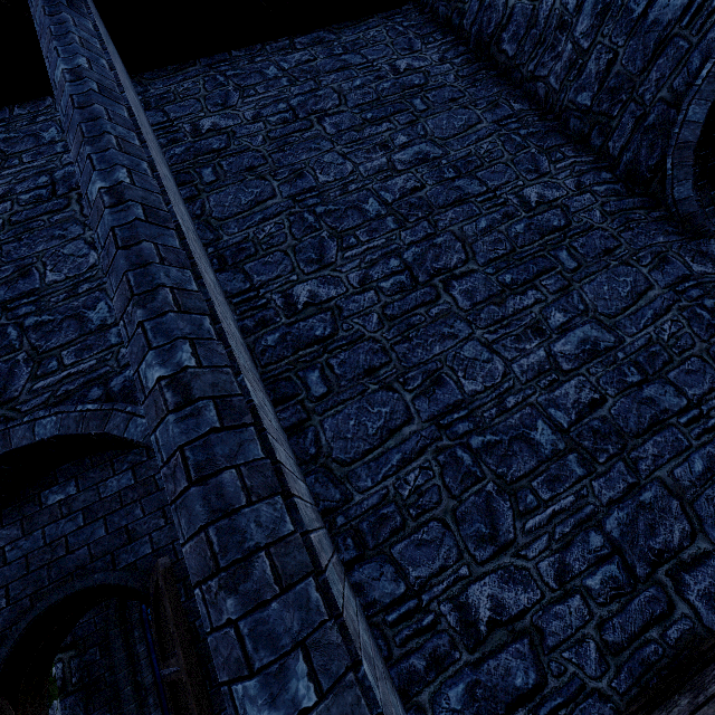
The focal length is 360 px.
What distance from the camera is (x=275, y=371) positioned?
12.4 feet

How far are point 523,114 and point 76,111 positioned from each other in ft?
19.6

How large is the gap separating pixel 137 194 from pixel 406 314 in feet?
8.93

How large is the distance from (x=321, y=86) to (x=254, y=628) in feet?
23.5

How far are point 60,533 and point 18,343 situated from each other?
2066 millimetres

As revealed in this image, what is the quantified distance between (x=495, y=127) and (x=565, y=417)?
459 cm

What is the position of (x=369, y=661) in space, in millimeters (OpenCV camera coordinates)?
(58, 1516, 1780)

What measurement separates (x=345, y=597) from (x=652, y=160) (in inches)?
248

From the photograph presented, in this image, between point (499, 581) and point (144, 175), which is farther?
point (499, 581)

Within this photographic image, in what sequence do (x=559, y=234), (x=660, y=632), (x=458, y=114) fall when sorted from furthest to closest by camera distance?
(x=458, y=114)
(x=559, y=234)
(x=660, y=632)

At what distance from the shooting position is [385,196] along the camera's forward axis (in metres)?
4.89

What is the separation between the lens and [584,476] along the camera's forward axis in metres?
3.40

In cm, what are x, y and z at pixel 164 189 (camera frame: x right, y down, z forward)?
(-144, -126, 267)

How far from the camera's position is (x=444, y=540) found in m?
3.15

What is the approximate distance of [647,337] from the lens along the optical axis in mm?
4051

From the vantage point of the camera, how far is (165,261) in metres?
2.18

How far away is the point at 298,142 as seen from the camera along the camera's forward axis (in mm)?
5324

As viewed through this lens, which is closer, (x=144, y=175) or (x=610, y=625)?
(x=144, y=175)

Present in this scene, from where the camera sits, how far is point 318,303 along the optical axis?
13.6ft

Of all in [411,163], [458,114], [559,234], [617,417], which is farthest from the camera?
[458,114]

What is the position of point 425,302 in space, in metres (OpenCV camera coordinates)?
(0.79, -0.65, 4.19)

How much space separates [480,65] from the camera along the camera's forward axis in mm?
6211
